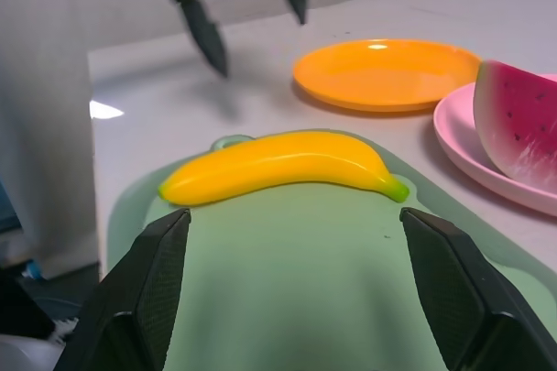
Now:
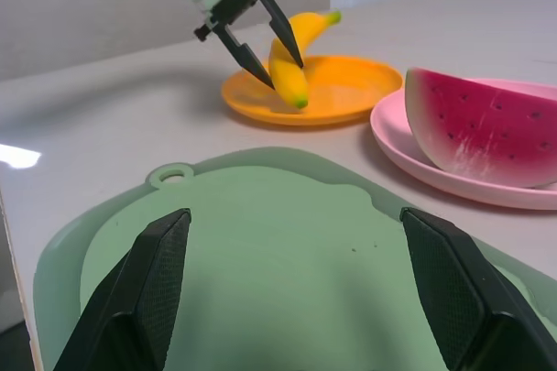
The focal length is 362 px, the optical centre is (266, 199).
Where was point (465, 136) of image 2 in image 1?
[533, 139]
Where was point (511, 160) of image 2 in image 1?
out of view
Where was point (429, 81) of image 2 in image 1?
[502, 76]
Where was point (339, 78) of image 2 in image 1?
[417, 64]
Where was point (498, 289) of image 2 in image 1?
on the gripper
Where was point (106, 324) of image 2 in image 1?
on the gripper
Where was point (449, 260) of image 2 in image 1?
on the gripper
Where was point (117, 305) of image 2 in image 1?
on the gripper
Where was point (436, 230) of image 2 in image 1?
on the gripper
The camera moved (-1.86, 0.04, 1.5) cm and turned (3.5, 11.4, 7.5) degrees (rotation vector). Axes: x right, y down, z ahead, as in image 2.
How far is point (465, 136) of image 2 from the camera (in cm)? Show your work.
Match in image 1: (533, 139)
Lens distortion: small
Corrected for the turn = (533, 139) rotated by (-3.5, -11.4, -7.5) degrees = (426, 141)
Disparity in x = 426 - 465 = -39 px
Pixels from centre = 426 - 266 = 160 px
Depth = (focal length * move right - pixels from centre * move ahead) / disparity = (362 * (-1.86) - 160 * 1.5) / (-39) = (-673.32 - 240) / (-39) = -913.32 / (-39) = 23.4 cm
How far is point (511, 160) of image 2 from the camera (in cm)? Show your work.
Match in image 1: out of view, so can't triangulate
Estimated depth ~ 22.0 cm
